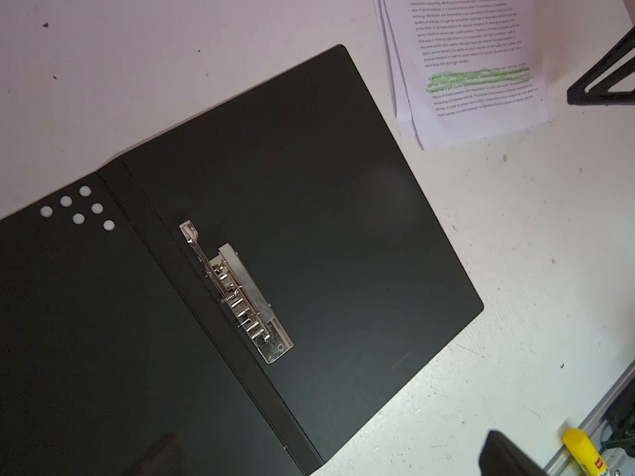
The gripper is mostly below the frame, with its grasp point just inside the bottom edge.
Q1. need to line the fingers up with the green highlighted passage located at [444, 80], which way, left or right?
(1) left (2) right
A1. 2

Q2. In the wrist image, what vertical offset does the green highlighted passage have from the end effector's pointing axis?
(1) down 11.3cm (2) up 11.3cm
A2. 2

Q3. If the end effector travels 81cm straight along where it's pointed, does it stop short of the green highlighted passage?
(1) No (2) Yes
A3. 1

